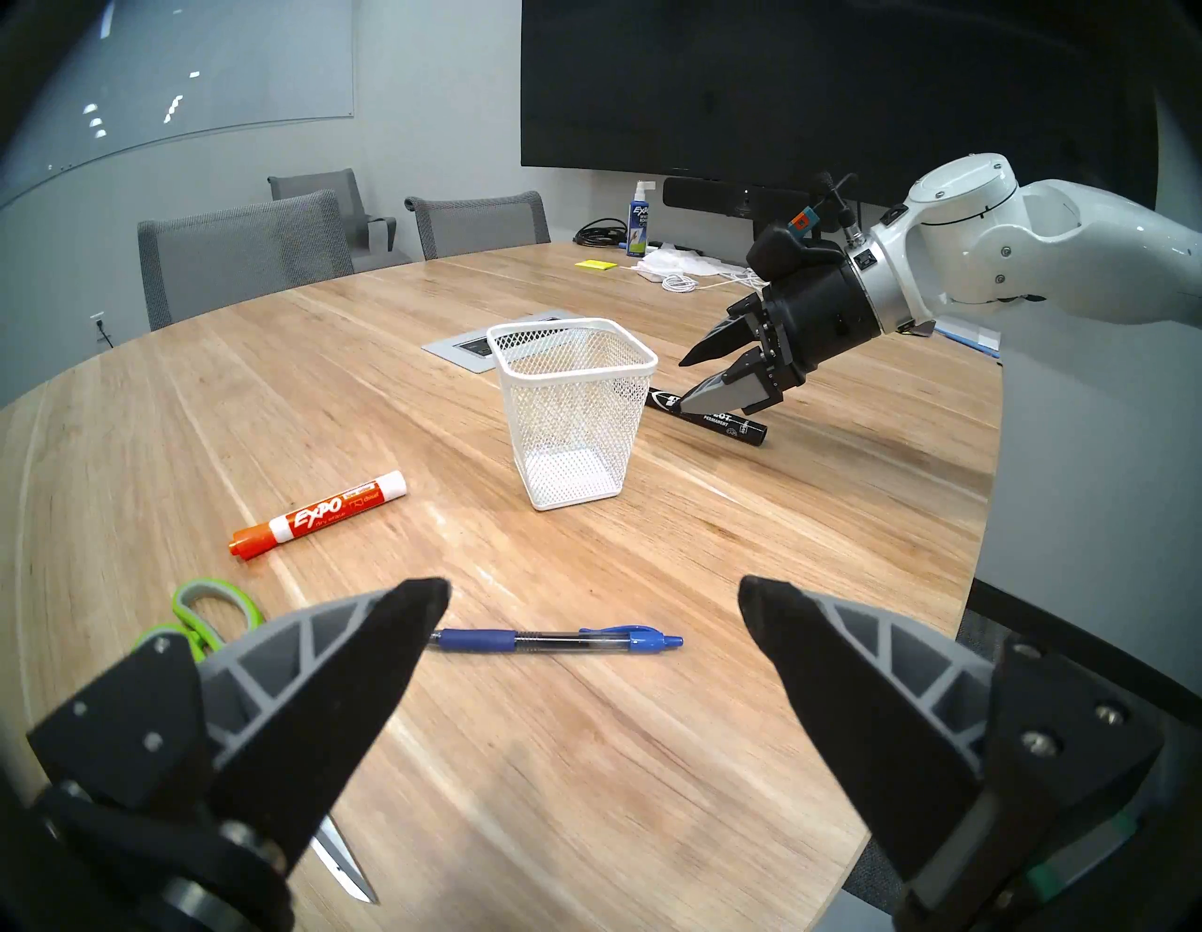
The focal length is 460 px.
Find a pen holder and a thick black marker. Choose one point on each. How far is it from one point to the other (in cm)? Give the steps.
Pen holder: pixel (574, 380), depth ≈ 26.1 cm
Thick black marker: pixel (732, 425), depth ≈ 42.3 cm
Difference in the image plane ≈ 14.0 cm
Depth difference = 42.3 - 26.1 = 16.2 cm
Distance = sqrt(difference in the image plane^2 + depth difference^2) = sqrt(14.0^2 + 16.2^2) = 21.4 cm
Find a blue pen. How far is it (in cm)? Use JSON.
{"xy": [636, 639], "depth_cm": 23.4}
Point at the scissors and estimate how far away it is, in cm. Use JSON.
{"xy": [340, 862], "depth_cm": 14.4}
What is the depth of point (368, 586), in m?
0.262
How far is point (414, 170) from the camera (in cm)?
190.8
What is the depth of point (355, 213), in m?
2.169
